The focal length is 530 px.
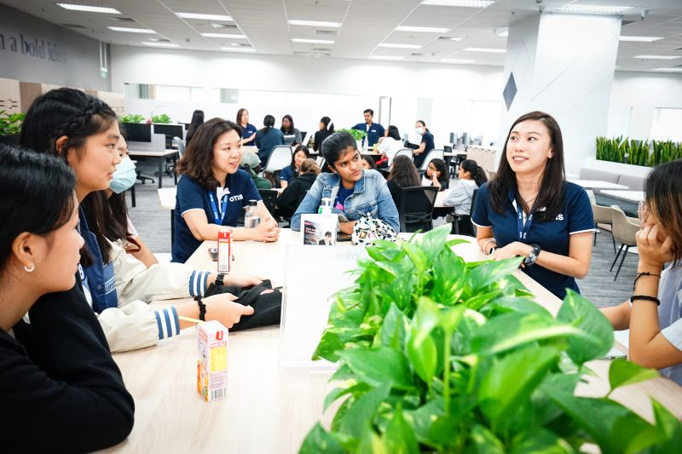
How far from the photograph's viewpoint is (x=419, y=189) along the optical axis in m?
4.70

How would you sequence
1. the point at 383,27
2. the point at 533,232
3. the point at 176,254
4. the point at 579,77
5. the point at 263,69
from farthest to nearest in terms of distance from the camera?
the point at 263,69 → the point at 383,27 → the point at 579,77 → the point at 176,254 → the point at 533,232

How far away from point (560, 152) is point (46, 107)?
1980mm

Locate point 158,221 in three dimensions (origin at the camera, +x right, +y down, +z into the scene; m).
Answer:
(-2.41, -0.08, 7.07)

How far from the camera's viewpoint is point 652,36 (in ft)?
31.0

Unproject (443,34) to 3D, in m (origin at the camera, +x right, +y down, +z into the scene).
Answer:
(1.94, -3.64, 10.09)

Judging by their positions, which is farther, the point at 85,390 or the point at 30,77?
the point at 30,77

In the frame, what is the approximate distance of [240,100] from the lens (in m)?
15.9

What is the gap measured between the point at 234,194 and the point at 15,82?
7496 millimetres

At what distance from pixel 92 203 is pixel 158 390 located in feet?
2.78

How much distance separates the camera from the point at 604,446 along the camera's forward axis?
50 cm

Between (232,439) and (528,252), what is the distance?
5.05ft

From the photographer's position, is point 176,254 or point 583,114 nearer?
point 176,254

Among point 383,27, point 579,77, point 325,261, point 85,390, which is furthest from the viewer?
point 383,27

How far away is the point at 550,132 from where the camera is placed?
7.50 ft

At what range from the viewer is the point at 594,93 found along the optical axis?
8.18 meters

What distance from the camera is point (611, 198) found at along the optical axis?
7.40 meters

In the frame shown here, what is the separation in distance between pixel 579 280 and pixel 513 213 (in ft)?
10.3

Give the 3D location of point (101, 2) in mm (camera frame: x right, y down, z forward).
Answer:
(-3851, -3612, 8570)

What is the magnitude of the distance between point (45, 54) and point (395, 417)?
13509 mm

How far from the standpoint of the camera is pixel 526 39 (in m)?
8.35

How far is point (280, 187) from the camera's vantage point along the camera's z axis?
6477mm

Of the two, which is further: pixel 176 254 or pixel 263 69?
pixel 263 69
